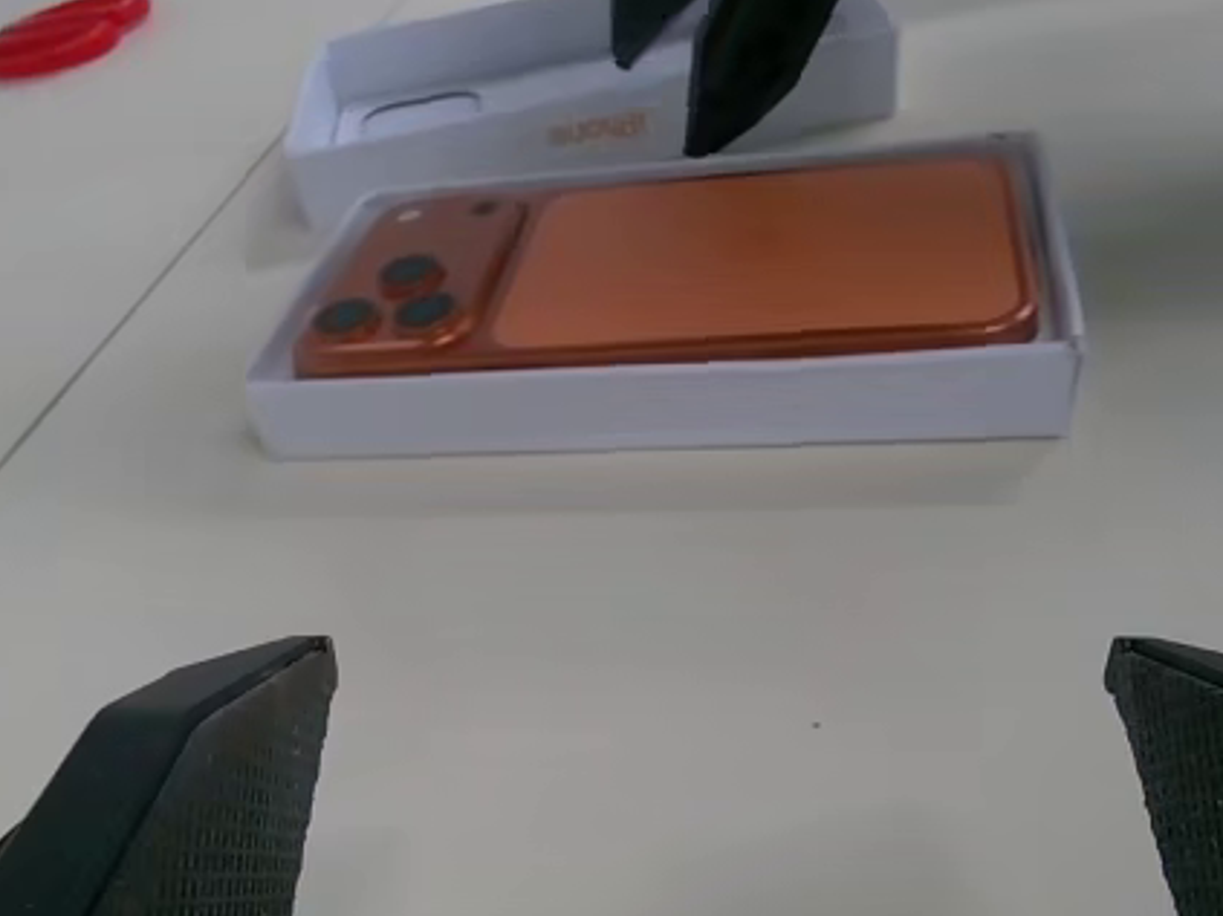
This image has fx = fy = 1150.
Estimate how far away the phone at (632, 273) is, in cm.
25.4
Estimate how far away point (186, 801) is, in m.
0.071
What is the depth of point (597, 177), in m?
0.287
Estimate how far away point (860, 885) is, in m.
0.153
